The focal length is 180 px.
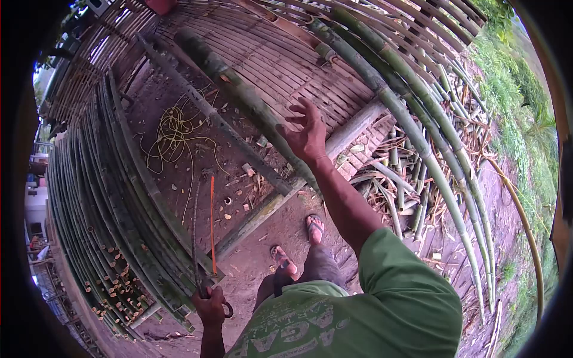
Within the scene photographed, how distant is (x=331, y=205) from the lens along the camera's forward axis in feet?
1.196

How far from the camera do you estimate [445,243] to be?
1.162m

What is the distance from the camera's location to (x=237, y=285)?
119.9cm

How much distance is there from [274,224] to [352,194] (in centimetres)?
98.4

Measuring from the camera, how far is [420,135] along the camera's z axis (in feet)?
1.781

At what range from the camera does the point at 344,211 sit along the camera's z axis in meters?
0.341

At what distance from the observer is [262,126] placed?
0.473 m

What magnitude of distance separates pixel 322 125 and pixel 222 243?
573mm

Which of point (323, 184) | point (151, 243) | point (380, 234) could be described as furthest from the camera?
point (151, 243)

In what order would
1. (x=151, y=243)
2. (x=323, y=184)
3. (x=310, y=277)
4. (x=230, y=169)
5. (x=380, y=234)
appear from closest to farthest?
(x=380, y=234)
(x=323, y=184)
(x=310, y=277)
(x=151, y=243)
(x=230, y=169)

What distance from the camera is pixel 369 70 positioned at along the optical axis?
1.642 ft

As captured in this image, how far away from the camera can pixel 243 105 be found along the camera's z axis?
0.452 meters

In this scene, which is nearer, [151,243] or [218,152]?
[151,243]

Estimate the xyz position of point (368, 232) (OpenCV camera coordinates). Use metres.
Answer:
(0.145, 0.099, 0.317)

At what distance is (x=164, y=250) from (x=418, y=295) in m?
0.901

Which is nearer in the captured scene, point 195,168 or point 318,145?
point 318,145

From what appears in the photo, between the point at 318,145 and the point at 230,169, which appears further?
the point at 230,169

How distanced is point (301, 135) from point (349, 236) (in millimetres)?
223

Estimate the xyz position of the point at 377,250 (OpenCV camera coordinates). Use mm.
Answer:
(140, 116, 260)

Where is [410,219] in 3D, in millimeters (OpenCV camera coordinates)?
(907, 306, 1172)

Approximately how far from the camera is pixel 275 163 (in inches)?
49.07

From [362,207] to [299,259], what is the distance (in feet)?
3.444

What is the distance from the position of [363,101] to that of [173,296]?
1.157 meters
